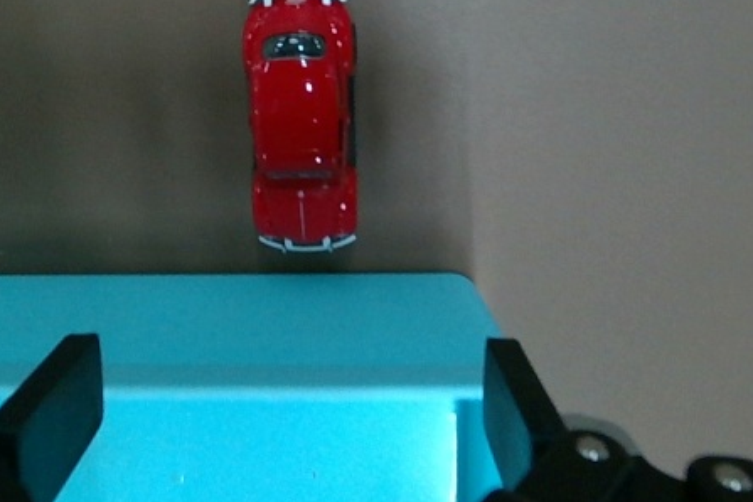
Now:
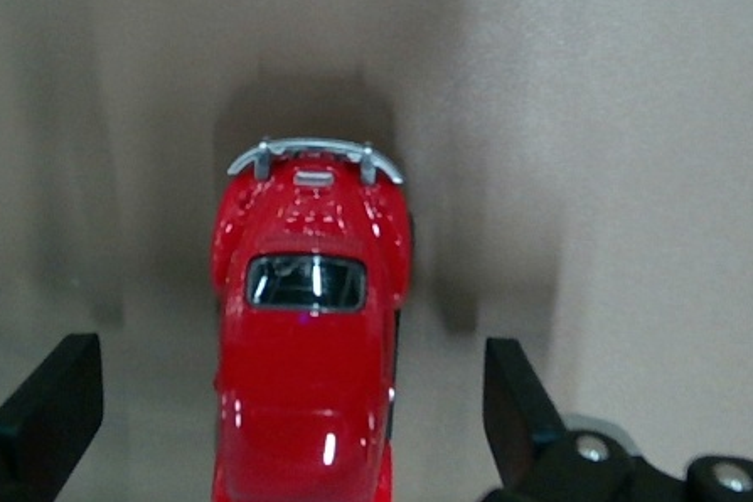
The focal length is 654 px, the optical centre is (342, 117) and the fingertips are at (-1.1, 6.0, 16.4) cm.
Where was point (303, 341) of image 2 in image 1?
[295, 75]
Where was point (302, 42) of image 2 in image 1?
out of view
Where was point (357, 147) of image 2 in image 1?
out of view
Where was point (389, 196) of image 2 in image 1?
[339, 9]
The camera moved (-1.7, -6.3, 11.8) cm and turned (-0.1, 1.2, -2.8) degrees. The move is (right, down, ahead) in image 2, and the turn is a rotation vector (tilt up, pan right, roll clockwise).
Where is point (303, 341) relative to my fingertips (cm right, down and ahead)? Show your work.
Match in image 1: (295, 75)
Lens distortion: small
With the camera's turn undone = (295, 75) rotated by (0.1, -1.2, 2.8) degrees = (283, 71)
Disparity in y = 71 - 341 = -270 px
Pixels from centre = 71 - 117 = -46 px
Depth = (focal length * move down - pixels from centre * move ahead) / disparity = (654 * (-6.3) - (-46) * 11.8) / (-270) = (-4120.2 - (-542.8)) / (-270) = -3577.4 / (-270) = 13.2 cm
Right of the camera = (x - centre x) * depth / focal length = (303 - 342) * 13.2 / 654 = -0.8 cm
Down from the camera = (y - centre y) * depth / focal length = (341 - 117) * 13.2 / 654 = 4.5 cm
Offset = (right, down, depth) - fingertips = (-0.8, 4.5, 13.2) - (-1.1, 6.0, 16.4) = (0.3, -1.5, -3.2) cm
Between the fingers? maybe
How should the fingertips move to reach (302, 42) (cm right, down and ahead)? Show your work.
Match in image 1: out of view, so can't triangulate
Estimated depth ≈ 15.7 cm
Right of the camera = (x - centre x) * depth / focal length = (302 - 342) * 15.7 / 654 = -1.0 cm
Down from the camera = (y - centre y) * depth / focal length = (42 - 117) * 15.7 / 654 = -1.8 cm
Offset = (right, down, depth) - fingertips = (-1.0, -1.8, 15.7) - (-1.1, 6.0, 16.4) = (0.1, -7.8, -0.7) cm
Between the fingers? no
